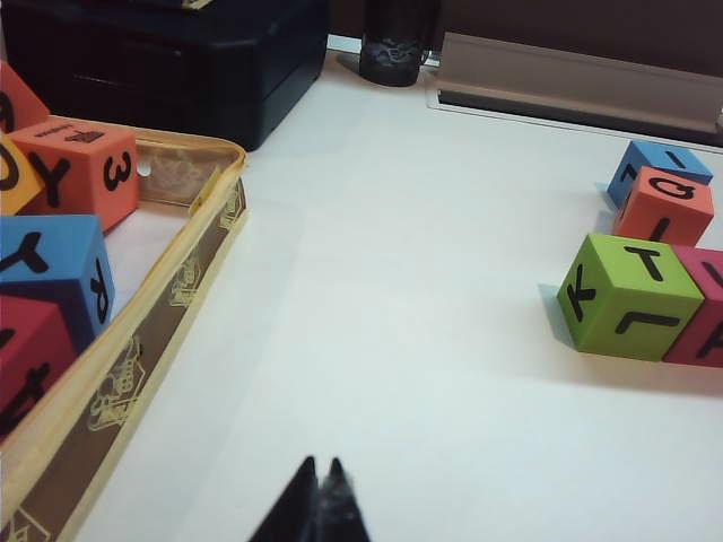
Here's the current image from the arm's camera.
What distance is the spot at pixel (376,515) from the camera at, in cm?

It's roughly 20.8 centimetres from the lens.

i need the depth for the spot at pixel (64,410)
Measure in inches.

The depth is 6.8 inches.

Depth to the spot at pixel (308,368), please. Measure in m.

The spot at pixel (308,368) sits about 0.262 metres away.

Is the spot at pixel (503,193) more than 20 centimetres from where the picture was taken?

yes

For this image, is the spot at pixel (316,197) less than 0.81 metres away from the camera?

yes

